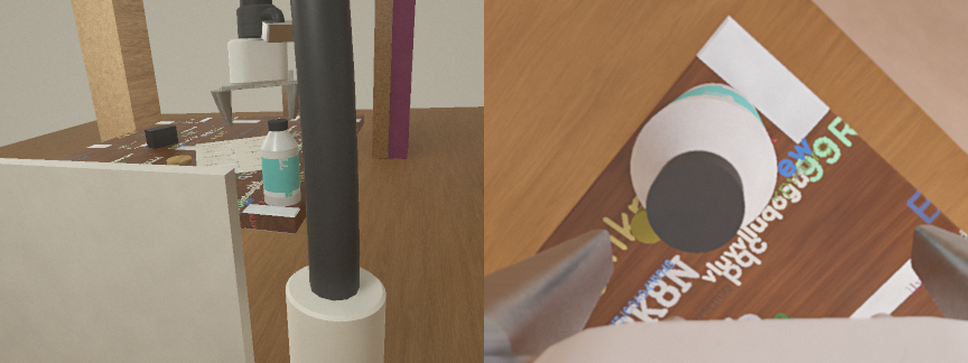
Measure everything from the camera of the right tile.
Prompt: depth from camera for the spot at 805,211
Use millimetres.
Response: Roughly 254 millimetres.

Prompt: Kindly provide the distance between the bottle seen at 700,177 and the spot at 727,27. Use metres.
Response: Roughly 0.137 metres.

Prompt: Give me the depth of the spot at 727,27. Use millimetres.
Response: Roughly 219 millimetres.

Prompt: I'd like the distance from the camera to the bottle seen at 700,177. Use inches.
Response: Roughly 4.5 inches.

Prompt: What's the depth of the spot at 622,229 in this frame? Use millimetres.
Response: Roughly 260 millimetres.

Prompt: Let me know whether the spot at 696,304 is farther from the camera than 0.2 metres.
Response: Yes.

